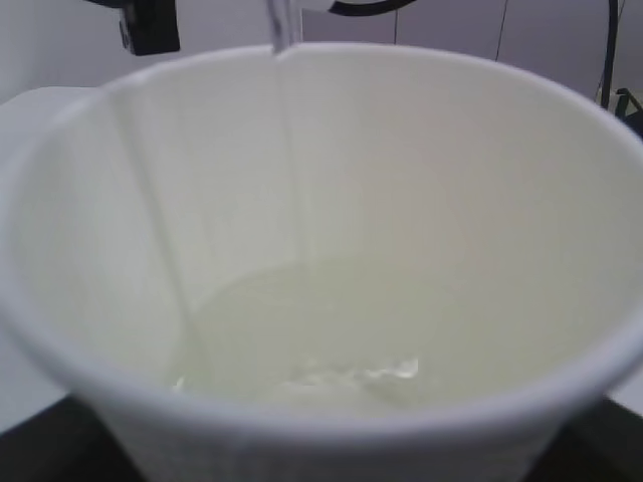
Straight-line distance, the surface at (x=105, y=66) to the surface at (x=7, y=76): 11 cm.
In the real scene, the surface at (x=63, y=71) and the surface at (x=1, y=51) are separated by 7 cm, point to point.
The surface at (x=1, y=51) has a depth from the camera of 56 cm.
